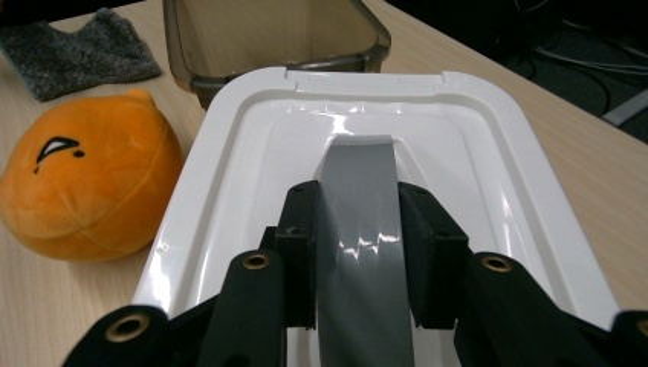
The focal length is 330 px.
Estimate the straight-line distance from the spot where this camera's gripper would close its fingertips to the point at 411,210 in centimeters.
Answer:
3.0

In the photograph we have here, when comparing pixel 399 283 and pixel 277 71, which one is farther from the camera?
pixel 277 71

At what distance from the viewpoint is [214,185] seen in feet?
0.470

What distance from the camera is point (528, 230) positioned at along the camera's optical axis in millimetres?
126

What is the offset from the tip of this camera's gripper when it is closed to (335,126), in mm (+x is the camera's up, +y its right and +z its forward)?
(36, -3, 60)

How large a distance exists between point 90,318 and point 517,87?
1.707ft

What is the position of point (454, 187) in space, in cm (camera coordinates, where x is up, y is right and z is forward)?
(-0.2, 6.1, 15.4)

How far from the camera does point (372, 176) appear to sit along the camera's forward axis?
9.6cm

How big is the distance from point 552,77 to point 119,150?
2.013m

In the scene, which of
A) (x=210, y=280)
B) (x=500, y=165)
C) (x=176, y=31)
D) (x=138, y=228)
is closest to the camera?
(x=210, y=280)

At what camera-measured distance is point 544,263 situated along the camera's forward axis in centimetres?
11.4

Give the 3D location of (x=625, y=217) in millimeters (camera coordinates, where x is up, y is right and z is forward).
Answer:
(-32, 282, 308)

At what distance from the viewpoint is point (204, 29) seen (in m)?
0.401

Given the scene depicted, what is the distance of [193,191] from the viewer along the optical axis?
5.35 inches

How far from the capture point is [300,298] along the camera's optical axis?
0.236ft

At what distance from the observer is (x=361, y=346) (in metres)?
0.072

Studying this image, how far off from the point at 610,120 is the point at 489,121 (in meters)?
1.670

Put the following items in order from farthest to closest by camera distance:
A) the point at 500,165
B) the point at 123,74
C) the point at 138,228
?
the point at 123,74, the point at 138,228, the point at 500,165

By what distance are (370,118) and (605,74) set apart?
7.048 feet

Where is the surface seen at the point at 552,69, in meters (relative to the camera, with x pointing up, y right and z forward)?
(0.592, 1.189, 1.714)

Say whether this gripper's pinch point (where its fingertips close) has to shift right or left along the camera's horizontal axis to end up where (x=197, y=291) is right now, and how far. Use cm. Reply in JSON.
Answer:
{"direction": "left", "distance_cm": 4.8}

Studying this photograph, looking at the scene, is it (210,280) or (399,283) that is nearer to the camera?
(399,283)

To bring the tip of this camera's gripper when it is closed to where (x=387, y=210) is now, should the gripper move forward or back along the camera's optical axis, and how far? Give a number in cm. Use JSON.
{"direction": "back", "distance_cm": 2.4}

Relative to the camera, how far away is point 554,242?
0.111 metres

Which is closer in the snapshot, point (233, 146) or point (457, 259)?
point (457, 259)

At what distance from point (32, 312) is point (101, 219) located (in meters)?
0.110

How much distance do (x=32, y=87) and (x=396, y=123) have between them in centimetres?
44.7
